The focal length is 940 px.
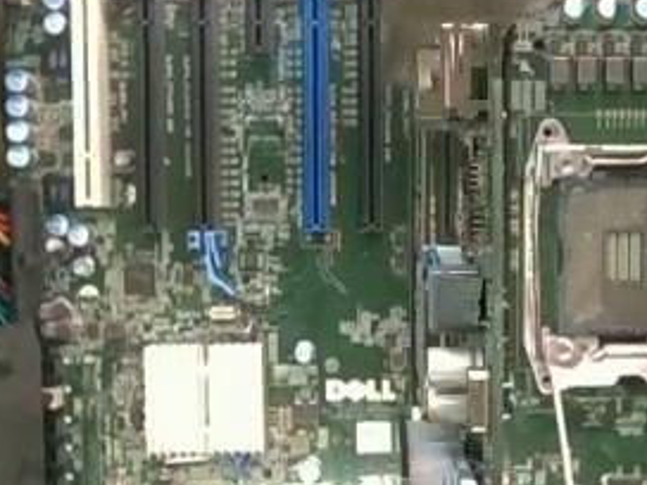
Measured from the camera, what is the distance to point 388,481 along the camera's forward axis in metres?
0.353

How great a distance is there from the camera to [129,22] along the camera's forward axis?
35.6 centimetres

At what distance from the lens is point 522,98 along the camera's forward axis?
1.139 ft

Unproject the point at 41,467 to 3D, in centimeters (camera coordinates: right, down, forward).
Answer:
(-9.9, 7.9, 33.5)

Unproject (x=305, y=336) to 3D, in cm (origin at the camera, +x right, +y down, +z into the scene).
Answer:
(-0.6, 3.6, 35.4)

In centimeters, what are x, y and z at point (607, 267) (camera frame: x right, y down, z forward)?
(10.7, 0.9, 34.5)

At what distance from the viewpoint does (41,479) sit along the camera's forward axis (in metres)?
0.335

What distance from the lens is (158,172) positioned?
0.353 metres

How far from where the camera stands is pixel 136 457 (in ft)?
1.177

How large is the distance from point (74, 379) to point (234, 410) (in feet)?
0.205

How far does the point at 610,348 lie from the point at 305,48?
15.7cm

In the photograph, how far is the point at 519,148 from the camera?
1.140ft

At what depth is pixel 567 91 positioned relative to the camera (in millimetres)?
347

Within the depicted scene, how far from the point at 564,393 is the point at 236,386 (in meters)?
0.123

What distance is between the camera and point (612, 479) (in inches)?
13.71

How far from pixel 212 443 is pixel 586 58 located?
19.9 cm

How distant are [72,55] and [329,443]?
0.567ft

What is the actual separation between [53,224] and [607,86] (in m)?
0.211
